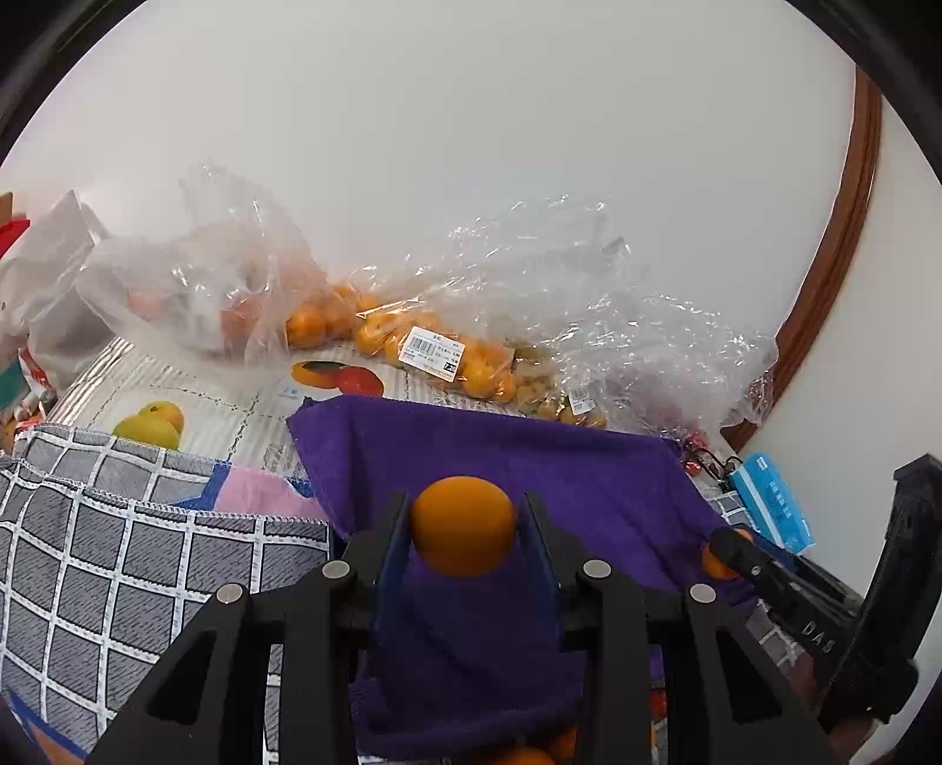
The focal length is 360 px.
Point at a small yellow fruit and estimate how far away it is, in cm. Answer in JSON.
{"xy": [165, 410], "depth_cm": 19.1}
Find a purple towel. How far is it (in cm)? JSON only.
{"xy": [469, 668], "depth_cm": 14.9}
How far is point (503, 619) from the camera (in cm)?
17.9
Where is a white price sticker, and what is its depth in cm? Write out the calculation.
Position in the image: (430, 352)
Opposite edges: (405, 341), (458, 364)
Apparent size = √((458 − 405)² + (364 − 341)²) = 58 px
True size ≈ 5.4 cm
Distance from the camera = focal length × true size / apparent size = 360 × 5.4 / 58 = 33.5 cm
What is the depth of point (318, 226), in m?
0.33
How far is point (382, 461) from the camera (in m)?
0.23
